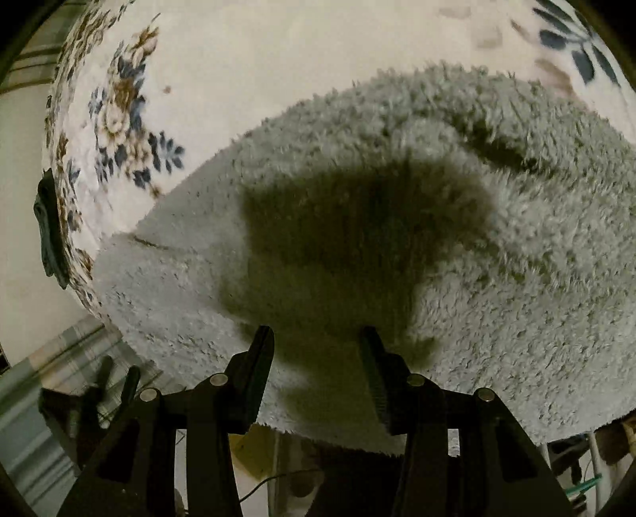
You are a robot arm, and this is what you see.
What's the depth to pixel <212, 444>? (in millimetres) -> 47 mm
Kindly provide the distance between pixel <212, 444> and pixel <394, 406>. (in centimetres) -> 5.4 cm
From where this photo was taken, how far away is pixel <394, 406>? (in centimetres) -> 6.5 cm
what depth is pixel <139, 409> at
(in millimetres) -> 55 mm
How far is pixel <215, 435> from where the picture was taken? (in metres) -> 0.051 m
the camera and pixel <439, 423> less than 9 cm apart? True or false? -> true
